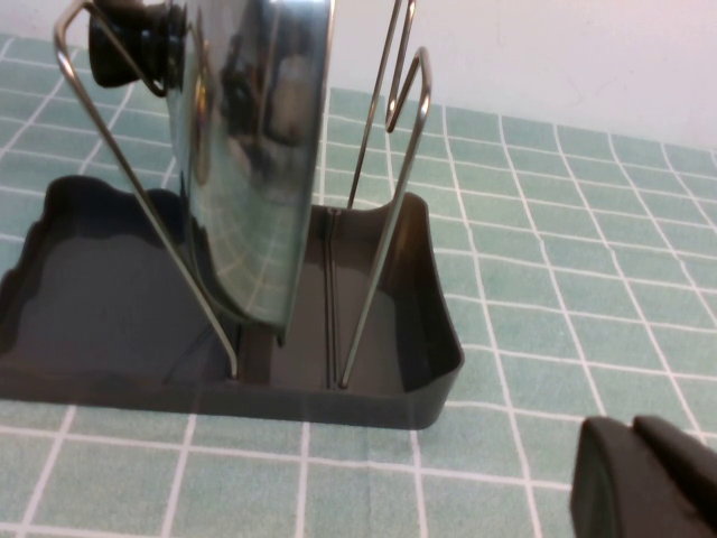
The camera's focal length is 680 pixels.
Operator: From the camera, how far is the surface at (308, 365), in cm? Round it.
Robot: The surface at (308, 365) sits about 34 centimetres away.
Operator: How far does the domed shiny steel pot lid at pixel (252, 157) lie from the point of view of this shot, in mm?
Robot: Maybe 201 millimetres.
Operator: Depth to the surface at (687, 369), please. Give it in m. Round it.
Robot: 0.41 metres, roughly.
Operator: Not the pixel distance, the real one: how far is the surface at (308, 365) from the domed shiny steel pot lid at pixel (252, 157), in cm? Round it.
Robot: Just about 16 centimetres.
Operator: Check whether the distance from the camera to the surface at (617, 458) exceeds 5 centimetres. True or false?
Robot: True.
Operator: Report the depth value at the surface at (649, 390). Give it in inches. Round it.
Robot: 15 inches from the camera.
